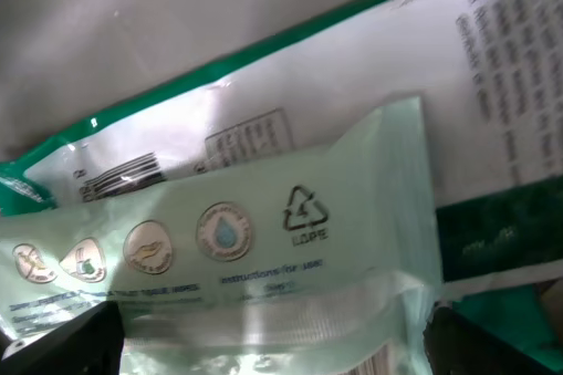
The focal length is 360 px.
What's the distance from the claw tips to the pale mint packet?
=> 2.9 centimetres, roughly.
